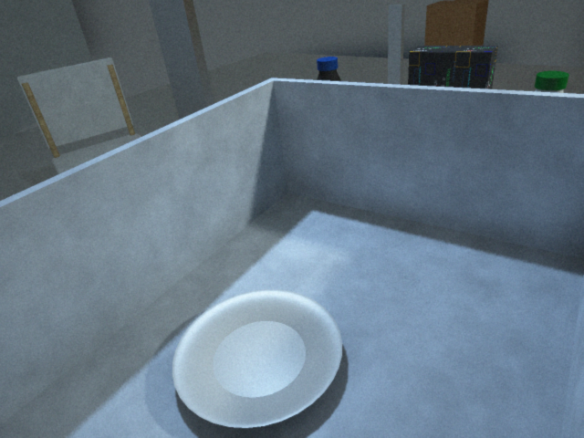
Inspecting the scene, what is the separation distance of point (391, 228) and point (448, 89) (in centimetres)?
17.6

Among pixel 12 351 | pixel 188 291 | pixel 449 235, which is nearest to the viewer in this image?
pixel 12 351

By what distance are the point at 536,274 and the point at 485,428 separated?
0.630 ft

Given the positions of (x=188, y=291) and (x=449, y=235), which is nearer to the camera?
(x=188, y=291)

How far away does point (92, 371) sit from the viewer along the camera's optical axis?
38.1cm

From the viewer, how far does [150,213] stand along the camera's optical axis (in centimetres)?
42.4

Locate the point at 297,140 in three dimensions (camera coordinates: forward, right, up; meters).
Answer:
(0.570, 0.008, 0.107)

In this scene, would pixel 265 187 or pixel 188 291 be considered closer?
pixel 188 291

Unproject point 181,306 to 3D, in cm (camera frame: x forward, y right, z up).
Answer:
(44.3, -11.8, -9.3)

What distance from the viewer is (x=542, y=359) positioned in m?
0.340

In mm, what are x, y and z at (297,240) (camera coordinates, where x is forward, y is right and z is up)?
(522, 7, -27)

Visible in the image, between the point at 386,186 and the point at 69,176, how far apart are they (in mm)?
354

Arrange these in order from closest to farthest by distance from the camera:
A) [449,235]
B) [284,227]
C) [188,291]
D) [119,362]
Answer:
[119,362] < [188,291] < [449,235] < [284,227]

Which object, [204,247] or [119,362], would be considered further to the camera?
[204,247]

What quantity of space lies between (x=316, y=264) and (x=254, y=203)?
13.9cm

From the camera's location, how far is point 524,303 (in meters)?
0.393

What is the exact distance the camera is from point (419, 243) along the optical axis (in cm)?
49.0

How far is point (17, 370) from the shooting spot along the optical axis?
346 millimetres

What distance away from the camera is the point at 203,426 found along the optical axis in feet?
1.060

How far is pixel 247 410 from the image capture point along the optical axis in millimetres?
318

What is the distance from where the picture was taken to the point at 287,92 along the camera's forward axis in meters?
0.539

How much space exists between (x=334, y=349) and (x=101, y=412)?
199mm

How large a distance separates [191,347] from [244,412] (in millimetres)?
87
